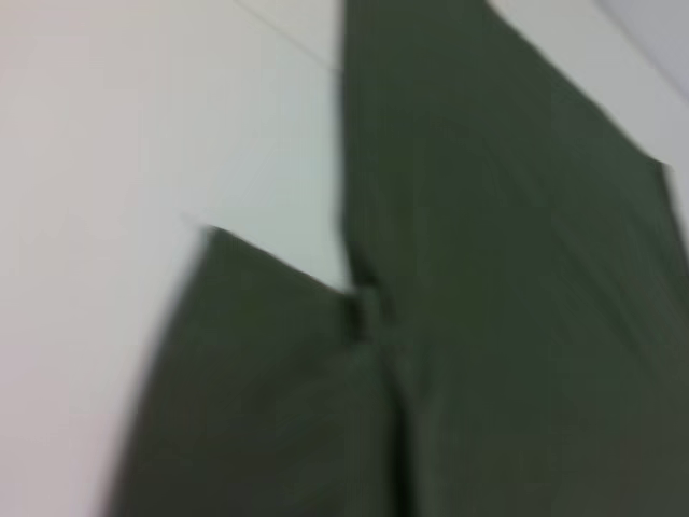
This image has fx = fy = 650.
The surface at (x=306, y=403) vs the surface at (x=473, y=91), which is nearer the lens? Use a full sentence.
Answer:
Of the surface at (x=306, y=403) and the surface at (x=473, y=91), the shallower in depth is the surface at (x=306, y=403).
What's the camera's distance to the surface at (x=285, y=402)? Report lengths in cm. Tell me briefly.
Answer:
The scene depth at the surface at (x=285, y=402) is 26.7 centimetres.
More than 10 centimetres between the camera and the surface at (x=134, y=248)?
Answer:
yes
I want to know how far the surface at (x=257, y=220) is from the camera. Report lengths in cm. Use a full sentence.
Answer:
From where the picture was taken, the surface at (x=257, y=220) is about 30.4 centimetres away.
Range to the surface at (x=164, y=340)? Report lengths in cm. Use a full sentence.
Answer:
Judging by eye, the surface at (x=164, y=340) is 24.1 centimetres from the camera.
